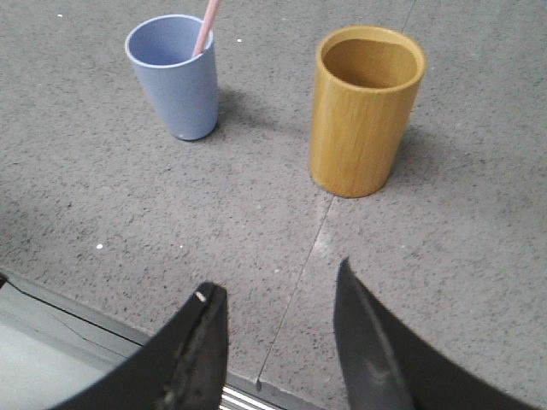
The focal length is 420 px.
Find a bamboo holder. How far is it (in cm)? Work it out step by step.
Location: (369, 67)
Opposite edges: (326, 189), (381, 28)
Size in the image = √((381 − 326)² + (189 − 28)²) = 170 px
True size ≈ 14.7 cm
Distance = focal length × true size / size in the image = 420 × 14.7 / 170 = 36.3 cm
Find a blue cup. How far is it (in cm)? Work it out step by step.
Location: (177, 81)
Opposite edges: (146, 92), (214, 58)
Size in the image = √((214 − 146)² + (92 − 58)²) = 76 px
True size ≈ 7.1 cm
Distance = focal length × true size / size in the image = 420 × 7.1 / 76 = 39.2 cm
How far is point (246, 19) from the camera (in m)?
0.584
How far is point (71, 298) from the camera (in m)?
0.355
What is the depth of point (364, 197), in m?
0.404
